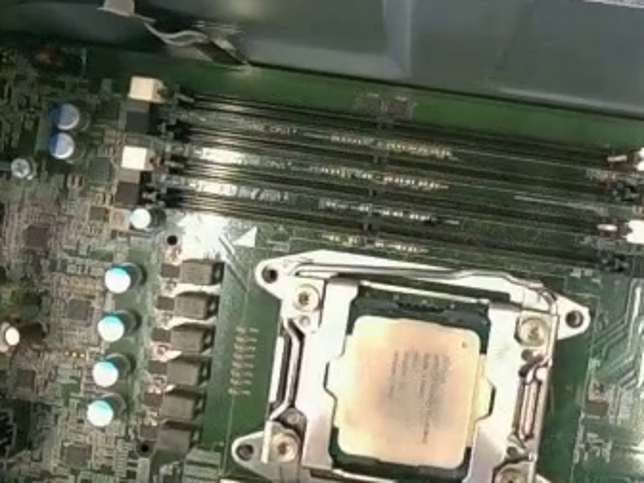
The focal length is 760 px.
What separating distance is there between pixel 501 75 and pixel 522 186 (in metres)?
0.04

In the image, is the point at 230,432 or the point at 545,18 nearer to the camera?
the point at 545,18

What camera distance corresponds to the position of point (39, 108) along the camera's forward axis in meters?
0.24

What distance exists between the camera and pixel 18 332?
0.23 metres

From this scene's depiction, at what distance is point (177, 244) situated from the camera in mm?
240

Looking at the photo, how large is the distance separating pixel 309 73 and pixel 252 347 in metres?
0.09

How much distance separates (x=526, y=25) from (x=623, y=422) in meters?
0.14

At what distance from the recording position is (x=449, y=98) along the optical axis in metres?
0.23

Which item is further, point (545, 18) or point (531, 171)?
point (531, 171)

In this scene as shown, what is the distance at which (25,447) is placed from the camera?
0.25m

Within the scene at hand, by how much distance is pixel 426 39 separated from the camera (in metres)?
0.17

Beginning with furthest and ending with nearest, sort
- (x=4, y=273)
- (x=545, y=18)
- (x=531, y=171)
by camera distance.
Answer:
(x=4, y=273)
(x=531, y=171)
(x=545, y=18)

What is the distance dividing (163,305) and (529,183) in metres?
0.12

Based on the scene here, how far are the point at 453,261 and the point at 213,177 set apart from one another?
0.255 ft

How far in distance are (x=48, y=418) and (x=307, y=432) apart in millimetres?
83

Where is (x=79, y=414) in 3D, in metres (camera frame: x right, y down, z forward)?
(-0.076, 0.054, 0.247)

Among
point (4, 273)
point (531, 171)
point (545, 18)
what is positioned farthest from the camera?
point (4, 273)

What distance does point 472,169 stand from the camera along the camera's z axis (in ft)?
0.75

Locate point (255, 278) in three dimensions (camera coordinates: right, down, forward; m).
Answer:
(-0.020, 0.011, 0.238)

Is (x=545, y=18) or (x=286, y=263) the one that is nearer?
(x=545, y=18)

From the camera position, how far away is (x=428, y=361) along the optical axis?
0.23 m

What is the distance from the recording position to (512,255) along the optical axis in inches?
8.98

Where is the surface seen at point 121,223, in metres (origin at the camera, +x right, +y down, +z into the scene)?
(-0.061, -0.006, 0.240)
